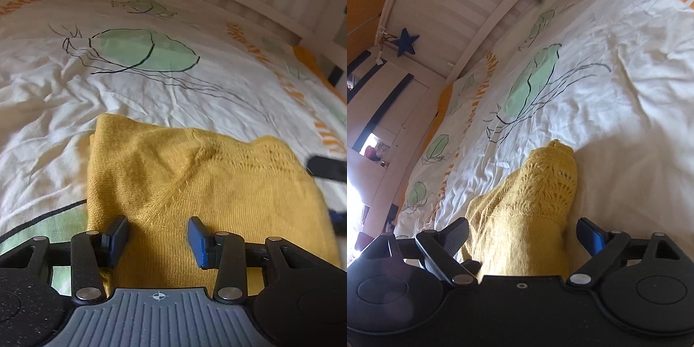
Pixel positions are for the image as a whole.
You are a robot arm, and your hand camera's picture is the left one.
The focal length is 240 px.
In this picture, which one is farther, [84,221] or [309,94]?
[309,94]

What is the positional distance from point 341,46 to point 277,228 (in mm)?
1278

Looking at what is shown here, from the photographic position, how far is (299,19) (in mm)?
1015

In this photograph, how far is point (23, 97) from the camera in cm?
20.0

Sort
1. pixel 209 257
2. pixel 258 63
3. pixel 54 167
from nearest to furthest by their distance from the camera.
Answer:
pixel 209 257 → pixel 54 167 → pixel 258 63

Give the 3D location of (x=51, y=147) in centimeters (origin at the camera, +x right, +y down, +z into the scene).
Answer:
(-10.0, -2.1, 17.7)

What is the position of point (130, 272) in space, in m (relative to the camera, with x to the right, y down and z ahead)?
(-0.022, 0.052, 0.115)

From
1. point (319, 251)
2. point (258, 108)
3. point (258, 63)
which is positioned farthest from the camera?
point (258, 63)

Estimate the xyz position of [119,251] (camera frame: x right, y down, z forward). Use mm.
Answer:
(-25, 37, 106)

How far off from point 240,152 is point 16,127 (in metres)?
0.20

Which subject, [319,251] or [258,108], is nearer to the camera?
[319,251]

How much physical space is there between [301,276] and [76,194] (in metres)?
0.14

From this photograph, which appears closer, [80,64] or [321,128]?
[80,64]

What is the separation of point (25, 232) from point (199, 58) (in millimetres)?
462

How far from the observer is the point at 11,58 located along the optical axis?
0.25 m

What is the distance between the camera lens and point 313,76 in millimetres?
841

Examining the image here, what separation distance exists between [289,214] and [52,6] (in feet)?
2.37

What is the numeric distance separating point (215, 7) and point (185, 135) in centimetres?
110.7

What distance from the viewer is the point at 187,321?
0.05 metres

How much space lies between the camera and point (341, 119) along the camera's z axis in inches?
24.26

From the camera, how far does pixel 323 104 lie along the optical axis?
2.094 feet

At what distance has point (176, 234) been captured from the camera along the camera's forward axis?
5.30 inches

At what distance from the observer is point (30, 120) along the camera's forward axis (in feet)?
0.63
